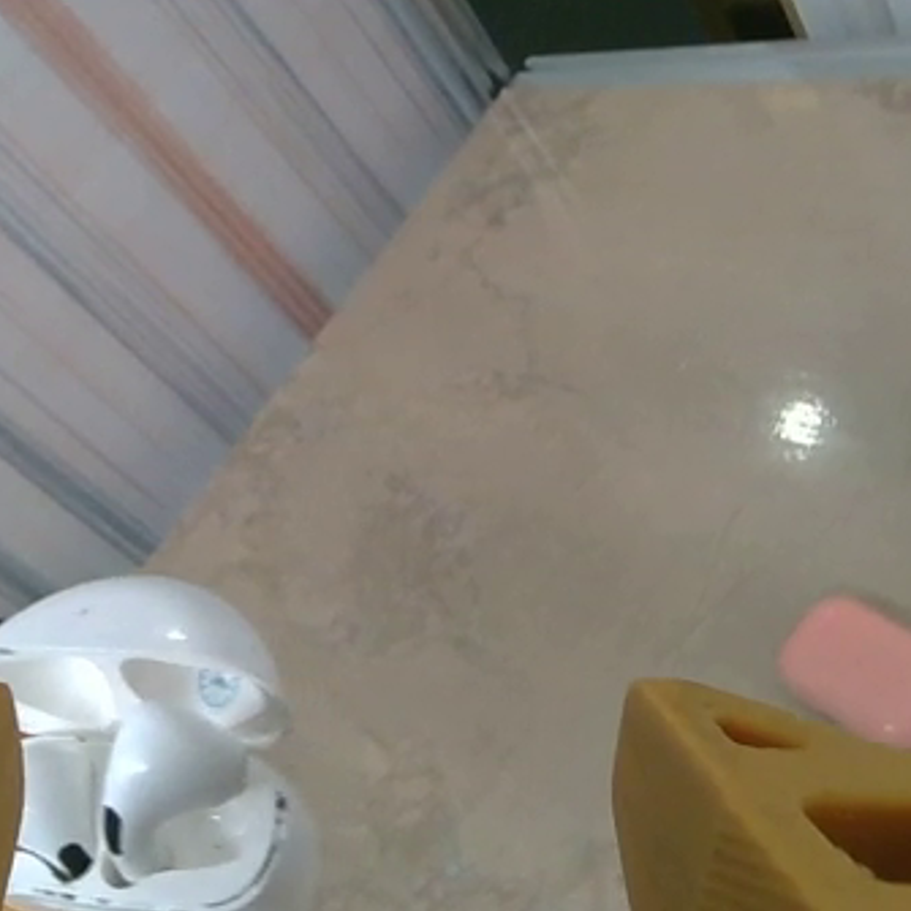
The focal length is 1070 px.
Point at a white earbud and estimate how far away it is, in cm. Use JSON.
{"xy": [175, 765], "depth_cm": 13.2}
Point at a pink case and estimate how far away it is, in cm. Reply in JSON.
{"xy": [852, 664], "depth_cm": 40.0}
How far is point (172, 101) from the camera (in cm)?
77.3
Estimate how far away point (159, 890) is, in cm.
13.1
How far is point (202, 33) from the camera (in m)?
0.777
